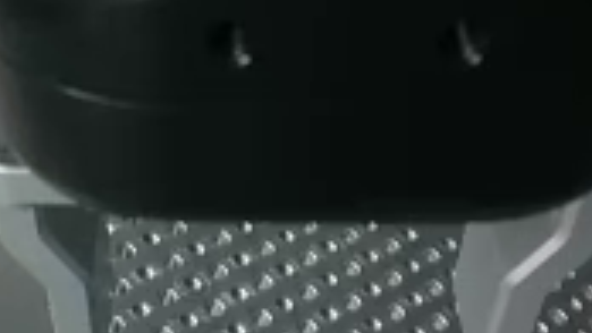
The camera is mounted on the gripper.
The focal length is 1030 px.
Judging from the image, how far is the surface at column 239, row 300 from the surface at column 226, row 256?
(A) 2 in (B) 1 in
B
The surface at column 226, row 280 — depth?
(A) 17 in (B) 4 in (C) 2 in (D) 9 in
A
Guess how far the surface at column 209, row 259 is from the lens.
(A) 3 in (B) 17 in (C) 9 in (D) 5 in
B
Find the depth of the surface at column 233, row 270.
(A) 59 in (B) 32 in (C) 17 in
C
Now find how far the surface at column 372, row 307 is from the surface at column 117, row 287.
(A) 7 in (B) 4 in (C) 2 in (D) 3 in
B
Guess how far the surface at column 372, row 307 is from the lens.
(A) 4 in (B) 18 in (C) 9 in
B
